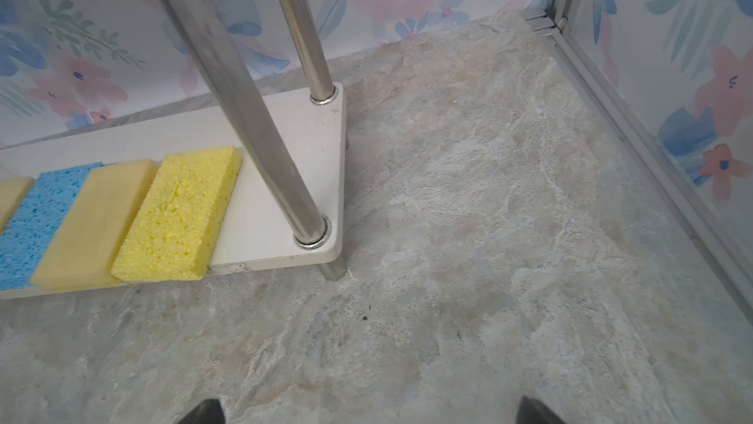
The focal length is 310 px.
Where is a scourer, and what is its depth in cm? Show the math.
Position in the image: (168, 245)
Edge pixels: (155, 280), (198, 151)
Apparent size = sqrt((198 - 155)^2 + (280 - 151)^2) = 136 px
Physical size ≈ 11.9 cm
Depth = focal length * physical size / apparent size = 310 * 11.9 / 136 = 27.1 cm
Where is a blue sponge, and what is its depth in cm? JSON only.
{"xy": [10, 264], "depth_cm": 27.4}
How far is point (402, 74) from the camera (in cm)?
43.1
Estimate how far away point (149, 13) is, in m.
0.444
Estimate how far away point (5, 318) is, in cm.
35.5
